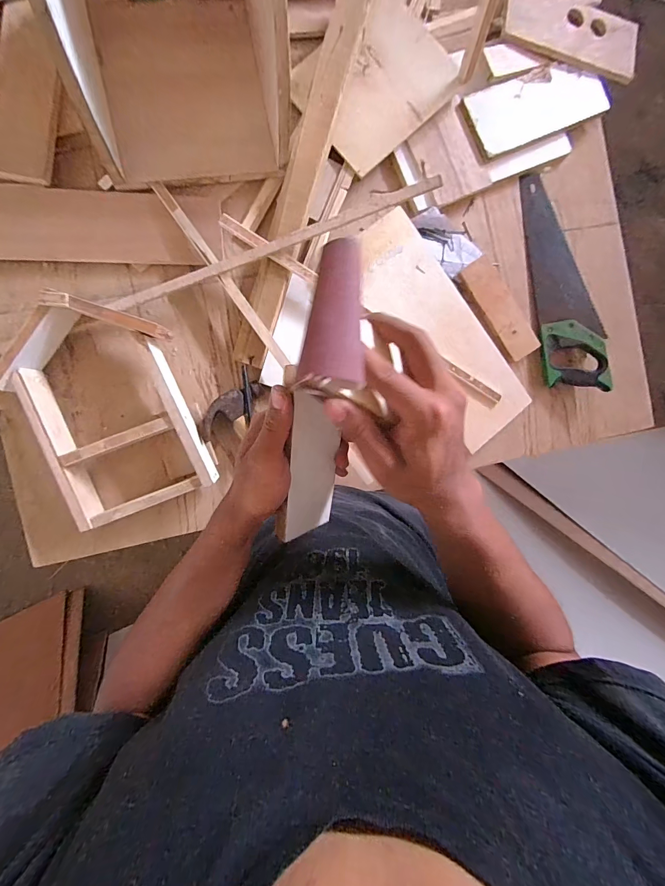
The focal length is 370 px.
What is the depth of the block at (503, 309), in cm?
71.7
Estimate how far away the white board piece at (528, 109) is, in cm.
70.8
